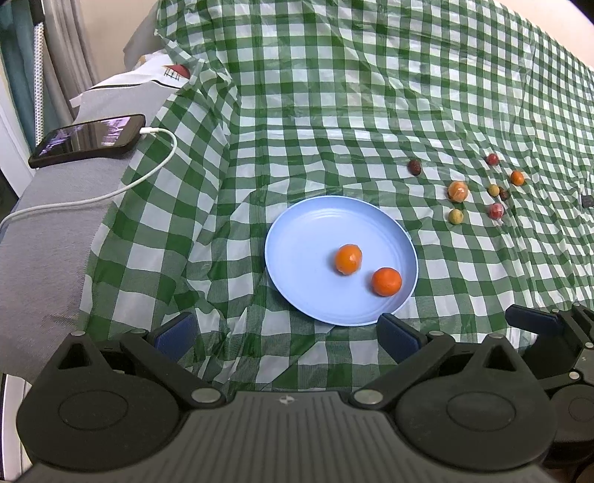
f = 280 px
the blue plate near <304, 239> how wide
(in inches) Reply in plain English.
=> Looks like 7.8 inches.
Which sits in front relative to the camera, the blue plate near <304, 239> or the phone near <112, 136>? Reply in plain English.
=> It's the phone.
